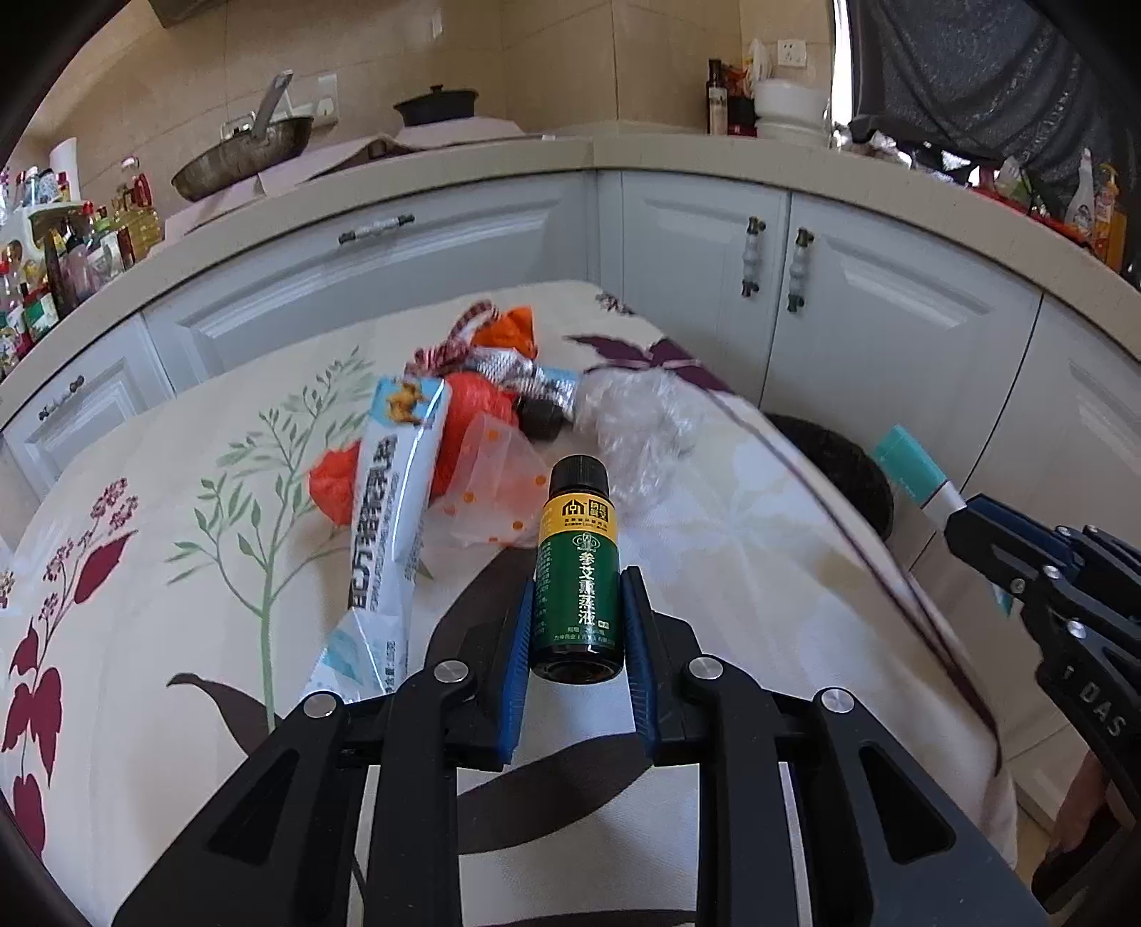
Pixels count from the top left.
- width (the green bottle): 0.022m
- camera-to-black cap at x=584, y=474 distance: 0.137m
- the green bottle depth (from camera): 0.100m
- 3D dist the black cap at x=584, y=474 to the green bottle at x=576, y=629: 0.052m
